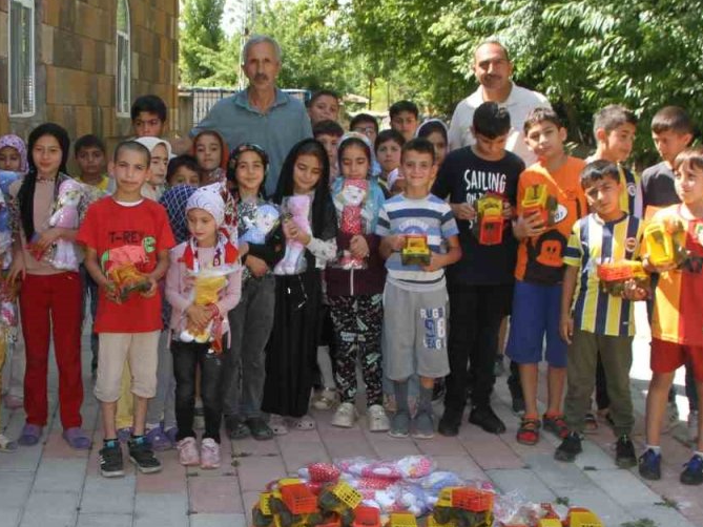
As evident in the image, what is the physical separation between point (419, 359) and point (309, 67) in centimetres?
3843

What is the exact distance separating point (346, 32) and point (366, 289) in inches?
749

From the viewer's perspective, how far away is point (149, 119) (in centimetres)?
595

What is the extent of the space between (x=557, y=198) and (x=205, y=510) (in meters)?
2.36

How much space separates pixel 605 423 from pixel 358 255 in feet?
5.56

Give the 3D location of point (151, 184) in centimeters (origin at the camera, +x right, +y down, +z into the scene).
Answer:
(-113, -45, 565)

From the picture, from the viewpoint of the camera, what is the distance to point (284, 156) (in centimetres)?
598

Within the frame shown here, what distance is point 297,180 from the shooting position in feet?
17.3

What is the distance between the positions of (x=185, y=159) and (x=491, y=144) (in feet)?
5.25

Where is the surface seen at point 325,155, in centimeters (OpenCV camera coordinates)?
(-14, -56, 527)

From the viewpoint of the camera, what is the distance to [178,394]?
4.91 meters

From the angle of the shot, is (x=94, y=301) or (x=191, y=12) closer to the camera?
(x=94, y=301)

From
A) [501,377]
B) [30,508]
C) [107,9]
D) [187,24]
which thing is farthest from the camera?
[187,24]

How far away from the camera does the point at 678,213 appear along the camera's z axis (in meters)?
4.98

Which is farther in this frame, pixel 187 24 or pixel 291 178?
pixel 187 24

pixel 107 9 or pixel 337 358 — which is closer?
pixel 337 358

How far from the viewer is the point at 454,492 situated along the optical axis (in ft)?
13.3

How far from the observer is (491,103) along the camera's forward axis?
210 inches

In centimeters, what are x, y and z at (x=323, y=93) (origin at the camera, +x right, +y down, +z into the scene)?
(-21, -122, 726)

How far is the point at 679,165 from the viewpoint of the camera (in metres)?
4.89

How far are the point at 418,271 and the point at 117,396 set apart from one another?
1672 mm

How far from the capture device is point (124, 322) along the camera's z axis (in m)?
4.61

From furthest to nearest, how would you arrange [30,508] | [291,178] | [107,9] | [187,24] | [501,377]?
[187,24], [107,9], [501,377], [291,178], [30,508]
